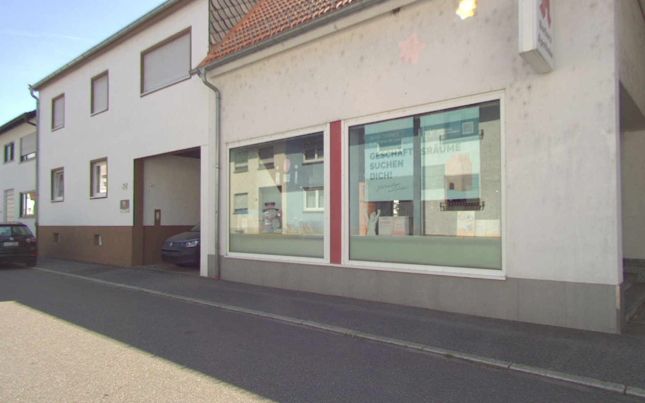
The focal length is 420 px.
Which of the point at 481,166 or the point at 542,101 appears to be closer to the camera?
the point at 542,101

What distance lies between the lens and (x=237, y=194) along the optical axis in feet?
34.8

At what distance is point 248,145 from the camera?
986 cm

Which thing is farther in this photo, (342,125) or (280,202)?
(280,202)

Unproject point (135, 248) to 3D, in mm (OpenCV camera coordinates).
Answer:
(-5942, 1453, 13209)

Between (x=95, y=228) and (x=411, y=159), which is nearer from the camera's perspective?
(x=411, y=159)

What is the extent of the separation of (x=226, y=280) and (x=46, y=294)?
385 cm

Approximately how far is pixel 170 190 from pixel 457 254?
35.3ft

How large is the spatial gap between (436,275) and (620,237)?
249cm

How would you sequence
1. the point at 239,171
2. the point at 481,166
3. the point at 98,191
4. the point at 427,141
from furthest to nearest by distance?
the point at 98,191 > the point at 239,171 > the point at 427,141 > the point at 481,166

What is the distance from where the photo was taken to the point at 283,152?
38.8ft

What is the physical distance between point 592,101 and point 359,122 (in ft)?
12.1

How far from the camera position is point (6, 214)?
23.8 meters

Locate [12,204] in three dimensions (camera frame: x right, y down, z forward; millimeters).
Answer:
(-16590, 173, 22312)

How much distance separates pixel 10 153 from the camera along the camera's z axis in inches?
906

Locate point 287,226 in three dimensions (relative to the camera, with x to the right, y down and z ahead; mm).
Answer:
(-829, 565, 9823)

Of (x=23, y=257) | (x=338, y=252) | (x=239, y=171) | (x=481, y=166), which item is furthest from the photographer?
(x=23, y=257)

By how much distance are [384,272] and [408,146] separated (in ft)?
7.06

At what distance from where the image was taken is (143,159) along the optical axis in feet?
42.5

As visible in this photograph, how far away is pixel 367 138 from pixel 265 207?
3.63 m

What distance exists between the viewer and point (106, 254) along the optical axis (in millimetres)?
14168

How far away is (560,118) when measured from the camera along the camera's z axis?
570 centimetres

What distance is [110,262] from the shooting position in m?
14.0
